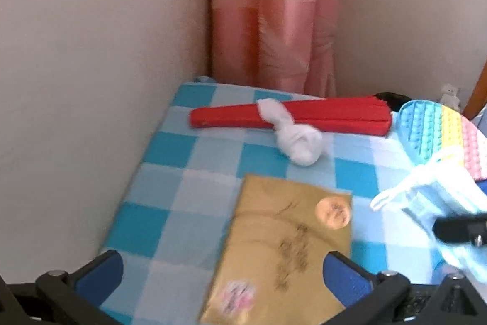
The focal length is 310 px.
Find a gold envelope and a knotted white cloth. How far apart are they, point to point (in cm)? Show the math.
Gold envelope: pixel (281, 259), depth ≈ 20.5 cm
Knotted white cloth: pixel (299, 142), depth ≈ 33.5 cm
Gap across the image ≈ 10.5 cm
Depth gap = 33.5 - 20.5 = 13.0 cm
Total distance = sqrt(gap across the image^2 + depth gap^2) = sqrt(10.5^2 + 13.0^2) = 16.7 cm
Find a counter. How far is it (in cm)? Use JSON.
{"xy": [164, 167], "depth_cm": 34.3}
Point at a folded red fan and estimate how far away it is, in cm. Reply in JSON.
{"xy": [297, 113], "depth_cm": 38.7}
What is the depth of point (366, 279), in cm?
10.0
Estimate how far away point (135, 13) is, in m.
0.262
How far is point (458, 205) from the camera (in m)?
0.138
